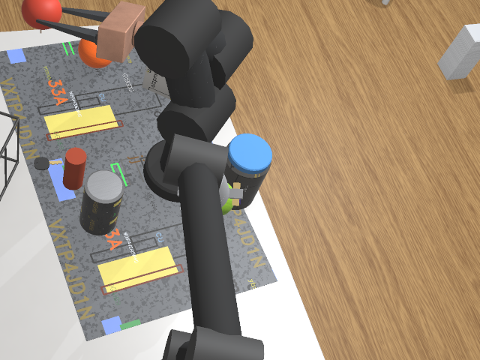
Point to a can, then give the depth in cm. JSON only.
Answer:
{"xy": [101, 202], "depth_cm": 122.4}

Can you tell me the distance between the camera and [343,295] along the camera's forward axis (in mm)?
2363

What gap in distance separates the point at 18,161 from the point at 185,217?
528 millimetres

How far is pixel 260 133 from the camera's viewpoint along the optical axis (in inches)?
103.59

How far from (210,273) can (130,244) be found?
0.47 meters

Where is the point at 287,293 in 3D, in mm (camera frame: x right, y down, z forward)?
(87, 208, 1358)

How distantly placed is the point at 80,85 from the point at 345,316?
1.22 meters

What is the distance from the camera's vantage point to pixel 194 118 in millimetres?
1207

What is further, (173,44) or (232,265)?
(232,265)

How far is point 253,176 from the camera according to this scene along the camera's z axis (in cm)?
132.6

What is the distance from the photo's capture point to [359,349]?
2275 mm

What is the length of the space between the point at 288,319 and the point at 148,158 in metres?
0.40

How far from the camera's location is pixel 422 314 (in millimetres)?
2399

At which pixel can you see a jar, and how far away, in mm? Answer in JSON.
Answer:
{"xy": [247, 165], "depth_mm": 1313}

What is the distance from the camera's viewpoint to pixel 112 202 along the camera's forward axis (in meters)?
1.23

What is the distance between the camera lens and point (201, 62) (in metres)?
1.17

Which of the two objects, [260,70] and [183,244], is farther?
[260,70]

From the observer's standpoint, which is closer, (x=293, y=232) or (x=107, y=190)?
(x=107, y=190)

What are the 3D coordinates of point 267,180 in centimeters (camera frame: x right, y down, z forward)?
(9.3, 0.1, 252.8)
